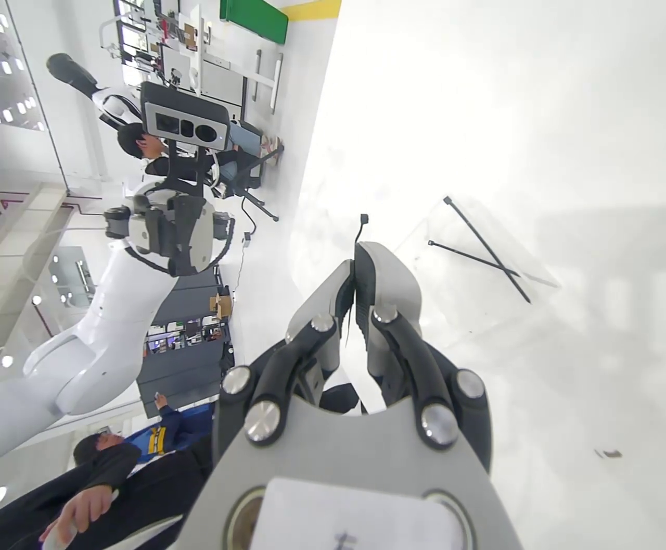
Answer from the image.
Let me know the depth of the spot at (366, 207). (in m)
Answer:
0.300 m
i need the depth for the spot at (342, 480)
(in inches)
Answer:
2.0 in
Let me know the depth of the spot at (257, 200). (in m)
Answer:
2.511 m
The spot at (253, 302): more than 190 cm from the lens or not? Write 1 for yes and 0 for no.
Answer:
1
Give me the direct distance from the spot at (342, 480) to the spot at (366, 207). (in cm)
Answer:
27.5 cm
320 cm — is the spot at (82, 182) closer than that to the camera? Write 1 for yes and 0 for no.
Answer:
0
